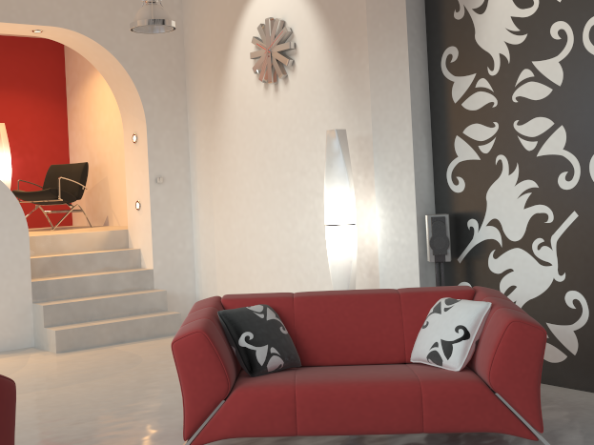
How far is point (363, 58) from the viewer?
22.1ft

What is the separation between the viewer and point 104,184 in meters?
10.3

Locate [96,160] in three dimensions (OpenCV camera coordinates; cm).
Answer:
(-252, -78, 1048)

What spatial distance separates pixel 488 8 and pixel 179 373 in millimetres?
3327

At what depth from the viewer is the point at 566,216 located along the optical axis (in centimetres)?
545

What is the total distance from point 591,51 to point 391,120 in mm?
1523

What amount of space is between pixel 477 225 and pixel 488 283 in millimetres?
406

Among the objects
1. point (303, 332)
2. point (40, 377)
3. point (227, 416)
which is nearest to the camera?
point (227, 416)

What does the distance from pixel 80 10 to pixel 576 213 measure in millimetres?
5032

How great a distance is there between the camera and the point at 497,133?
5808mm

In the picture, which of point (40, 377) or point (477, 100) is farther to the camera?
point (40, 377)

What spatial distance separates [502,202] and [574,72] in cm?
98

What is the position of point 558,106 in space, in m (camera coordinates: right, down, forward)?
(1.64, -0.73, 5.44)

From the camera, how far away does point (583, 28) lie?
5.27 meters

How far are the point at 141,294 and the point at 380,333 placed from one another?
396cm

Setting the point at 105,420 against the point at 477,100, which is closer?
the point at 105,420

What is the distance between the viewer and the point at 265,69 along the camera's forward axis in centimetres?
760

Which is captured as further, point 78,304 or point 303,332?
point 78,304

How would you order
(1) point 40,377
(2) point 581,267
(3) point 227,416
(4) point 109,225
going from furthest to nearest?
(4) point 109,225
(1) point 40,377
(2) point 581,267
(3) point 227,416

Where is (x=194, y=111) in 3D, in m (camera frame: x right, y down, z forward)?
(-1.06, -1.15, 8.67)

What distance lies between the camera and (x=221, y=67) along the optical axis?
825cm

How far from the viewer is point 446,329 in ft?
14.6

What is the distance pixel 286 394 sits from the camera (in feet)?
13.4
